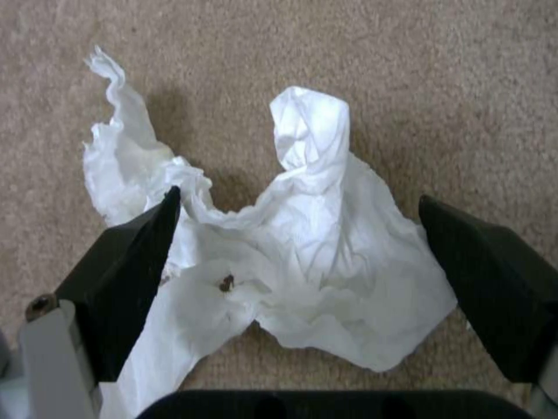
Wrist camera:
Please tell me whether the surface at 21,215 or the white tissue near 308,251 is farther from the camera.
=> The farther one is the surface at 21,215.
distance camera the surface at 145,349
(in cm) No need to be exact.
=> That's 12 cm.
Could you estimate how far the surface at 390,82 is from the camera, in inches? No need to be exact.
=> Estimated at 5 in.
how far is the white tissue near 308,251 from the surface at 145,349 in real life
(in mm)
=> About 75 mm.
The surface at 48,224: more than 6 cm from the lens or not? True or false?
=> True.
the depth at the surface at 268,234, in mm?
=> Its depth is about 115 mm.
